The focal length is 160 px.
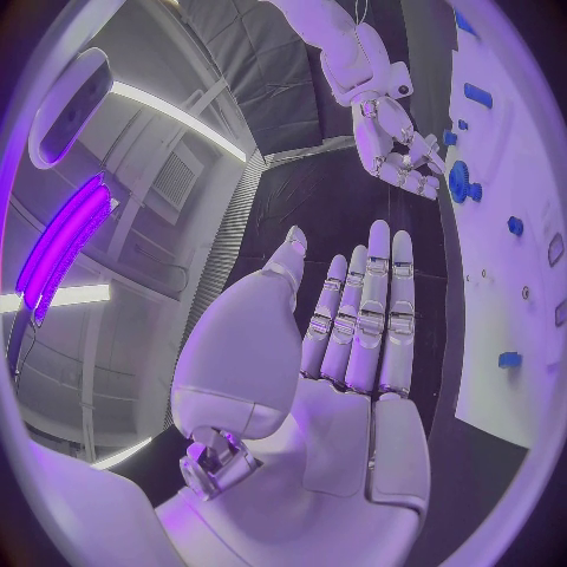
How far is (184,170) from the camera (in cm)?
164.1

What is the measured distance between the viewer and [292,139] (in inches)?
44.21

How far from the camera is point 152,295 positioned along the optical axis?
1.498 m

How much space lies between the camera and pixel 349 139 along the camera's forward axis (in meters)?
0.997

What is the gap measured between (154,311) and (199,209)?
3.788ft

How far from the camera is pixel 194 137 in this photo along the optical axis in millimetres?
1621

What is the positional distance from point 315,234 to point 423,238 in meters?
0.569

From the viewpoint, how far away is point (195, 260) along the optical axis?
168.1 cm

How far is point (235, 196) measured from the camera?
1621 millimetres

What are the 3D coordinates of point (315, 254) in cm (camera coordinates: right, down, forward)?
(16.2, -13.3, 86.5)

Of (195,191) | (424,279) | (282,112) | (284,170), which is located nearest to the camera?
(424,279)

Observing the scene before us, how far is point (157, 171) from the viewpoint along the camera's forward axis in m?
1.287

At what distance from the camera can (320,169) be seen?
1.033 meters

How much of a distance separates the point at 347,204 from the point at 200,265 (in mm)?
1496

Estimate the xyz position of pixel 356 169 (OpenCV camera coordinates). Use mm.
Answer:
(447, -592, 879)

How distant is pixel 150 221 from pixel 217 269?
3.563 feet

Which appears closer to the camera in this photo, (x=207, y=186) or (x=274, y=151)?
(x=274, y=151)

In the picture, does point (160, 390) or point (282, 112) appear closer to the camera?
point (282, 112)

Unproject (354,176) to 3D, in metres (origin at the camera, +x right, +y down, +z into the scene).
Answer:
(0.428, -0.541, 0.869)

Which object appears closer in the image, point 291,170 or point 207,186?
point 291,170

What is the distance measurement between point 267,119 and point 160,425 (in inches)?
108.20

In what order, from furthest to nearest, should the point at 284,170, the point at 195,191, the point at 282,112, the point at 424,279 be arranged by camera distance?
the point at 195,191 > the point at 284,170 > the point at 282,112 > the point at 424,279

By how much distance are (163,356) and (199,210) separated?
1.493m
